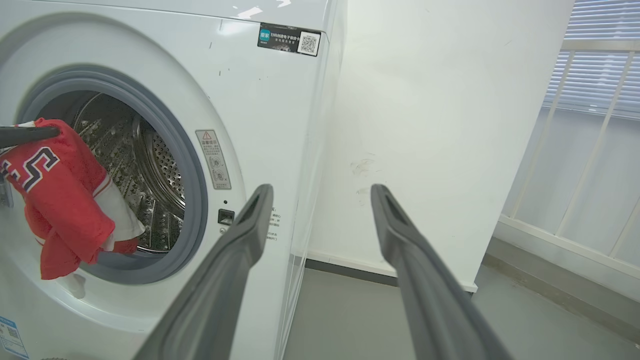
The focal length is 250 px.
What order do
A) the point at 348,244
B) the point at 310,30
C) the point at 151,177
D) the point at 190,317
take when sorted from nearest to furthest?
the point at 190,317 < the point at 310,30 < the point at 151,177 < the point at 348,244

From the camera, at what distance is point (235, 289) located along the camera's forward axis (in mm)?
72

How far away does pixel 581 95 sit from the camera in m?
1.10

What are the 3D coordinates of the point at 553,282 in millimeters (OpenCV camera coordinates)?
(1105, 494, 1109)

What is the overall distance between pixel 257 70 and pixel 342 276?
0.92m

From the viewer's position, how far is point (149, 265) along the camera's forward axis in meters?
0.39

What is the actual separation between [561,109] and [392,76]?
102.1 centimetres

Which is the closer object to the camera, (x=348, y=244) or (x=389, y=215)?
(x=389, y=215)

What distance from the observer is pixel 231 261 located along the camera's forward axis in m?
0.07

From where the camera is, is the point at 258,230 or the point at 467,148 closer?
the point at 258,230

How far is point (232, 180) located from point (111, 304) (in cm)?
34.7

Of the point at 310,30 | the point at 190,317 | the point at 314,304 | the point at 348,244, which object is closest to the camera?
the point at 190,317

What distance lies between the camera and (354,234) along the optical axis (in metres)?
0.99

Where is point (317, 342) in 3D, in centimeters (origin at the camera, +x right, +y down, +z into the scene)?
(-0.4, 48.1, 70.9)

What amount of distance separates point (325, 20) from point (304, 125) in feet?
0.36

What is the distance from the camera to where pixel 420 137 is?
2.843 ft

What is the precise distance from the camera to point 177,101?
0.31 metres

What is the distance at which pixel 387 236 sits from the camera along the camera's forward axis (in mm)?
88

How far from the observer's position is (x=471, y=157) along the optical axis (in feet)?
2.83

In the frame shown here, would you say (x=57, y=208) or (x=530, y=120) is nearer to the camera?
(x=57, y=208)

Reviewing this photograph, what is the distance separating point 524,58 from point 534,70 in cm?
5.3

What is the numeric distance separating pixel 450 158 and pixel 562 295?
2.899ft

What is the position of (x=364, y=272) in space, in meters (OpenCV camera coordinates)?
(0.185, 0.387, 0.999)
